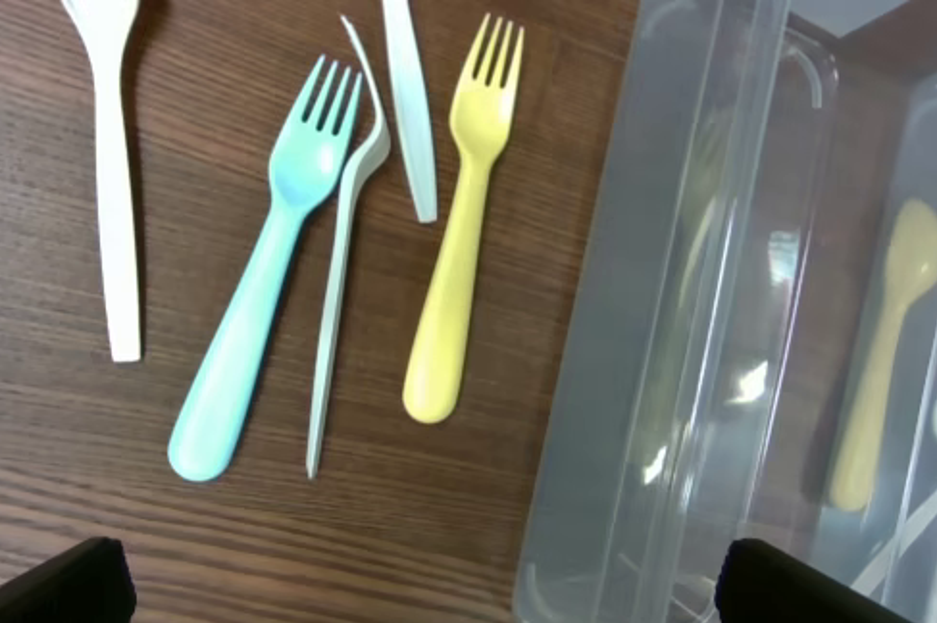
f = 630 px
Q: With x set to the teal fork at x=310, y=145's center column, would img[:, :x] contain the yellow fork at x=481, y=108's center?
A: no
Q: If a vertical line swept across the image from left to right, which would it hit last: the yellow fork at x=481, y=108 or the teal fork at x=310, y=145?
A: the yellow fork
